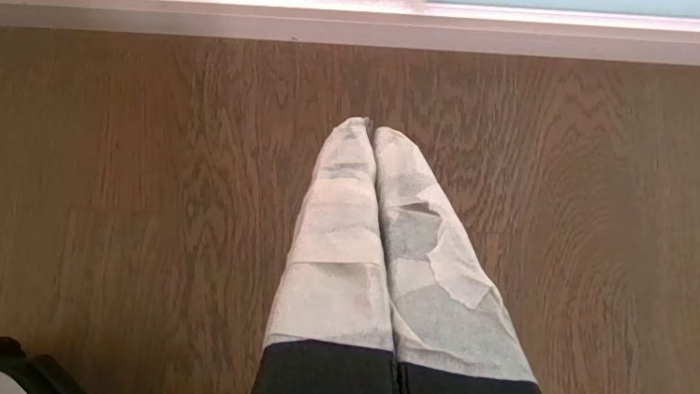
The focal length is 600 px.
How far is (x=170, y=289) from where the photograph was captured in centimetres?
65.7

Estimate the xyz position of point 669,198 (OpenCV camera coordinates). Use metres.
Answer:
(0.364, 0.001, 0.708)

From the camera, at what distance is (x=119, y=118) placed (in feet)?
2.254

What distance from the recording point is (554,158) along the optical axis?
0.706 m

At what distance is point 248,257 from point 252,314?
0.062m

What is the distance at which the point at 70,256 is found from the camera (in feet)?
2.151

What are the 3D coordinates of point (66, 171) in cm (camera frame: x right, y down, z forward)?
(-32.6, -2.9, 67.2)

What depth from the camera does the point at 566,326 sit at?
0.676 metres

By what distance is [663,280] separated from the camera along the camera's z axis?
0.693m

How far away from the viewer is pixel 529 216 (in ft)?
2.273

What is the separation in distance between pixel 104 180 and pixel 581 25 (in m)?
0.564

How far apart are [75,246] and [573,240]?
1.831 ft

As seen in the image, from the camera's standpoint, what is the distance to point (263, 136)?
0.693 meters

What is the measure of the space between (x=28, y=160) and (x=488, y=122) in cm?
53.5

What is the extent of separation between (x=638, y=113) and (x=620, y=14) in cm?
12.5

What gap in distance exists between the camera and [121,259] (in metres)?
0.659

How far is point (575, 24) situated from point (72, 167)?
588 millimetres

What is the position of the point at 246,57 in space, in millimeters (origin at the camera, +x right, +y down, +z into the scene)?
(-124, -167, 709)
